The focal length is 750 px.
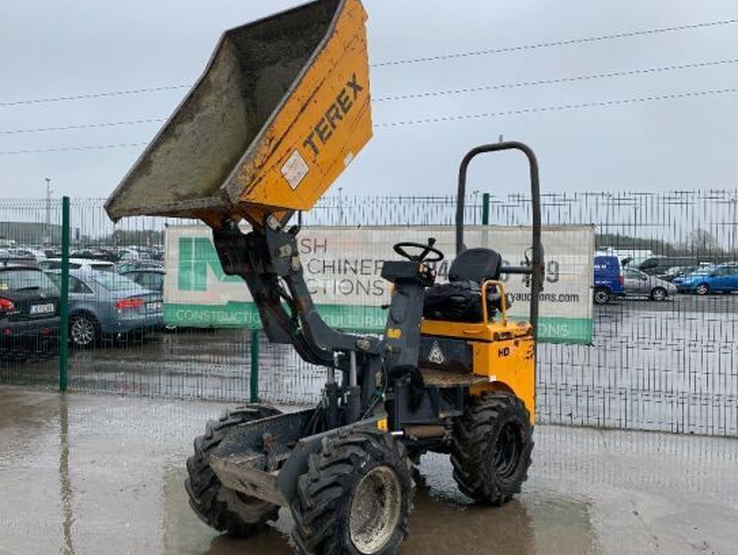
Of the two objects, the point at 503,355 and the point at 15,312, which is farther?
the point at 15,312

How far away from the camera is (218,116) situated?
15.3ft

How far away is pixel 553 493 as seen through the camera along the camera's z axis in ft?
19.1

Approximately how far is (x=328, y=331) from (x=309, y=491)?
1023 millimetres

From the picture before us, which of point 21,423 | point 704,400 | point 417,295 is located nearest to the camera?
point 417,295

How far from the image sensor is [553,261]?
7.92 m

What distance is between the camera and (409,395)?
16.9 ft

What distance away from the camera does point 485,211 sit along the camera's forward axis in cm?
812

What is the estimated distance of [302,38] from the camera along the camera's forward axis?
461cm

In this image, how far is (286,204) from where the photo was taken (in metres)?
4.07

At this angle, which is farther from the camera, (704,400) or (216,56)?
(704,400)

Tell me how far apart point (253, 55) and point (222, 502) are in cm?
281

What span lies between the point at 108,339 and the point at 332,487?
10226 mm

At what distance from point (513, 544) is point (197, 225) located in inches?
225

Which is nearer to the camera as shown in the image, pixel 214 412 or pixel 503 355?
pixel 503 355

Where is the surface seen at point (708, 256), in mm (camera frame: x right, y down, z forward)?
(3412, -211, 7596)

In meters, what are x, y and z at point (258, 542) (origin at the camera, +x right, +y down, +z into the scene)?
(-0.71, 1.70, 4.80)

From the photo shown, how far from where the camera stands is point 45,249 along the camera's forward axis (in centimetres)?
1116

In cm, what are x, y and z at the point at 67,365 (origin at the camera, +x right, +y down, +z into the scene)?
(-392, 114, 969)

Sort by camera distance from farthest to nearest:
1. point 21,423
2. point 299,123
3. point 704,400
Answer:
point 704,400 → point 21,423 → point 299,123

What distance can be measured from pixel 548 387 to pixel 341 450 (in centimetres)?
648

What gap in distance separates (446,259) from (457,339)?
279 cm

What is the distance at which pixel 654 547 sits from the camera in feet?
15.6
